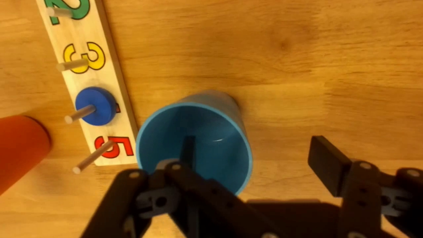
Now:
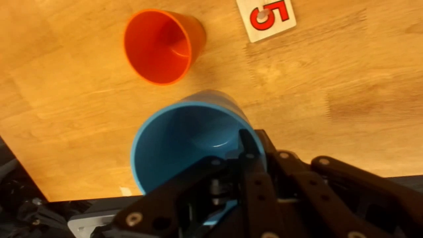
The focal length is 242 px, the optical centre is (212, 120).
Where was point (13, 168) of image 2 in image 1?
out of view
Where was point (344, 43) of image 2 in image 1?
hidden
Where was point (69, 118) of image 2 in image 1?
out of view
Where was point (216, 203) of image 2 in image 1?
on the gripper
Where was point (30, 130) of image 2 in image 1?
out of view
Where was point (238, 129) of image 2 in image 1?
moved
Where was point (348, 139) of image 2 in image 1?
out of view
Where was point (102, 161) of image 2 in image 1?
out of view
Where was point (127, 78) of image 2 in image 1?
out of view
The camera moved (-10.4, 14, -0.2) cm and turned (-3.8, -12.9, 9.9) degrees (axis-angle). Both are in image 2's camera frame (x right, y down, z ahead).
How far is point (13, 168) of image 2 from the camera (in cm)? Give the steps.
Match in image 1: out of view, so can't triangulate
Estimated depth ≈ 176.1 cm
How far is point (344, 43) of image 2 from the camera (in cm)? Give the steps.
Match in image 1: hidden, so can't triangulate
Estimated depth ≈ 27.4 cm
